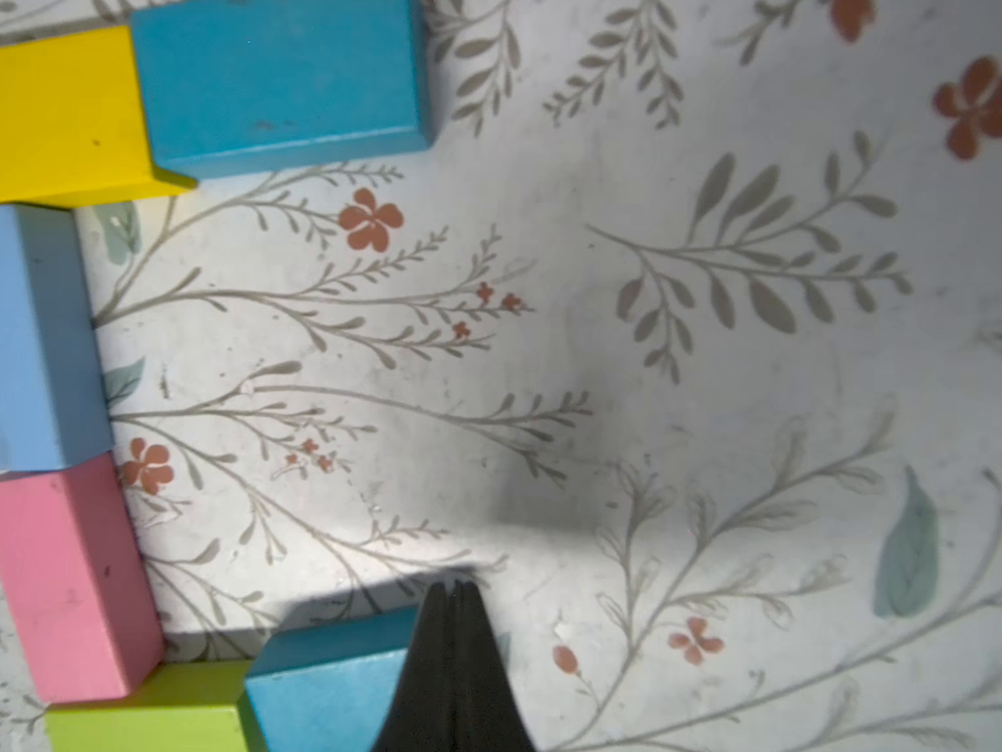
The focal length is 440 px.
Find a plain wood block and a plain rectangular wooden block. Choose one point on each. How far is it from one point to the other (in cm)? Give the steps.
Plain wood block: at (282, 72), depth ≈ 9.1 cm
Plain rectangular wooden block: at (55, 516), depth ≈ 11.2 cm
Offset across the image ≈ 11.4 cm
Depth offset = 11.2 - 9.1 = 2.1 cm
Distance = sqrt(offset across the image^2 + depth offset^2) = sqrt(11.4^2 + 2.1^2) = 11.6 cm
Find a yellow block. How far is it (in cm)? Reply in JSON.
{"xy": [25, 121], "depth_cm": 9.8}
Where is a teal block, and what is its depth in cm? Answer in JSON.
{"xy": [321, 679], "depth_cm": 11.0}
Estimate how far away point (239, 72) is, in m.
0.092
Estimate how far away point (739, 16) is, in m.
0.092
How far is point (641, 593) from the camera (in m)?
0.112
